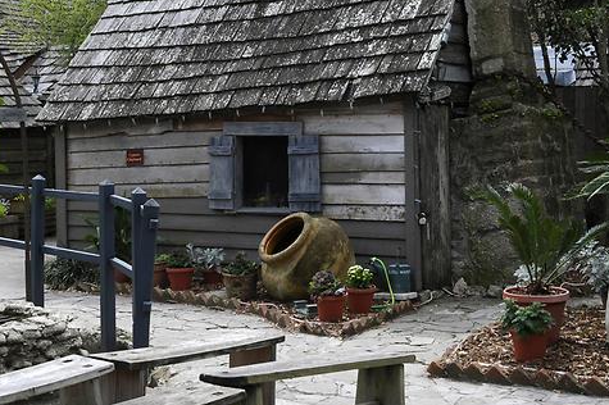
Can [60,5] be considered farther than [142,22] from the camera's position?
Yes

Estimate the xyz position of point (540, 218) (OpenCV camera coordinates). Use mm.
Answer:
(1974, 133, 8014)

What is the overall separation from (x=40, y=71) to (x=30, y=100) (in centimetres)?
170

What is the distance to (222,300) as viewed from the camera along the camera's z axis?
403 inches

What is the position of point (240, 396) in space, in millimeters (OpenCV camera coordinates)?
(-304, 916, 4446)

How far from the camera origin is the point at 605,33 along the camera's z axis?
1098 centimetres

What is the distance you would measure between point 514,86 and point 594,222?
2377mm

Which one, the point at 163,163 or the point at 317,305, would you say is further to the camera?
the point at 163,163

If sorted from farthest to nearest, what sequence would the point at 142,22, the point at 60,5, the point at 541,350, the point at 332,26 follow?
the point at 60,5
the point at 142,22
the point at 332,26
the point at 541,350

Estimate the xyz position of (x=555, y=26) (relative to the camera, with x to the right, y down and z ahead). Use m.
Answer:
(3.18, -2.24, 12.11)

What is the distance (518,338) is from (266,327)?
9.42 feet

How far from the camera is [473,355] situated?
7224 mm

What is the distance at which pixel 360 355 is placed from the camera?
514cm

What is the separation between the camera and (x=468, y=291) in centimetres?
1031

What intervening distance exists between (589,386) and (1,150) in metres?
12.8

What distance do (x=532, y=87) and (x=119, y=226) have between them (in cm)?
523

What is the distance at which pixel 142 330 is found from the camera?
265 inches

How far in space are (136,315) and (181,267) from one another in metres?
4.60

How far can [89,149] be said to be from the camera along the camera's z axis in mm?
12663

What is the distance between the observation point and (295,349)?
7996 mm

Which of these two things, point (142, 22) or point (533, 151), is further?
point (142, 22)

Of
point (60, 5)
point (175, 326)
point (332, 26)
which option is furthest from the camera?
point (60, 5)

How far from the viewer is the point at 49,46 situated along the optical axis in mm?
19756
